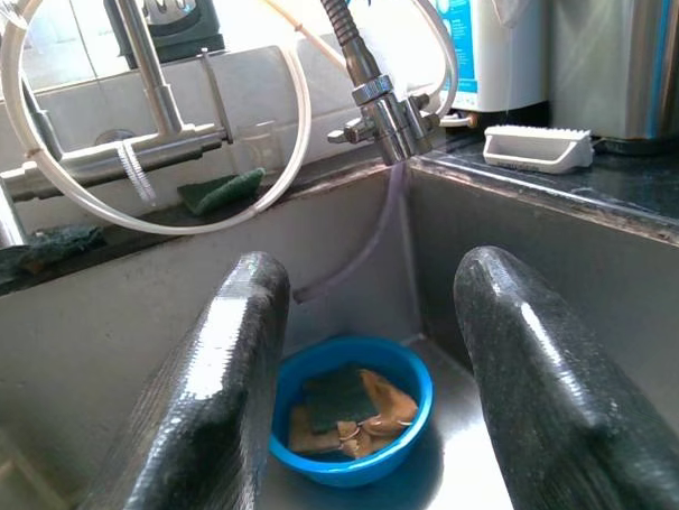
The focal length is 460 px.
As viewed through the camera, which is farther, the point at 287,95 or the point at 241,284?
the point at 287,95

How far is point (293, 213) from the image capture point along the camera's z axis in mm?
418

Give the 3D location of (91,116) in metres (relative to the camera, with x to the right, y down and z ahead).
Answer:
(-0.217, -0.122, 0.387)

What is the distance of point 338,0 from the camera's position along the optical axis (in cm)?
25.2

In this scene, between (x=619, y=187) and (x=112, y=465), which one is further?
(x=619, y=187)

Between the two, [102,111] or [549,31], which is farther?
[102,111]

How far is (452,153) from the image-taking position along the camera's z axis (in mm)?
397

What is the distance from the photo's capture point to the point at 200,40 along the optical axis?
1.309 ft

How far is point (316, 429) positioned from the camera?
0.400 m

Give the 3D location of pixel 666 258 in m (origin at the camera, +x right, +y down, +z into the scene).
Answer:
(0.165, 0.002, 0.223)

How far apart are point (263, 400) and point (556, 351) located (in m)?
0.044

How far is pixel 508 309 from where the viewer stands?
76mm

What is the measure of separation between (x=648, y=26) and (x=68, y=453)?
563 millimetres

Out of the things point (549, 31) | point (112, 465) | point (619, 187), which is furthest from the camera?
point (549, 31)

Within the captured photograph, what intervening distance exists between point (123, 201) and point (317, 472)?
0.277 meters

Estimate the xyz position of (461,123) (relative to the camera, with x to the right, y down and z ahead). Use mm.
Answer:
(113, -123, 414)

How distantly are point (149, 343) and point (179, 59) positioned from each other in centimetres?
25.7

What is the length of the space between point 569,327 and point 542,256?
254 millimetres

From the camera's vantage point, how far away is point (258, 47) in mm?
417

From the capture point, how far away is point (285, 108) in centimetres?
43.5

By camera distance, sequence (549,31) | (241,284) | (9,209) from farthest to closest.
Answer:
(549,31) → (9,209) → (241,284)

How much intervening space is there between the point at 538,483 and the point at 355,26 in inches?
9.99

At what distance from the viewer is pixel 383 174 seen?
1.433ft
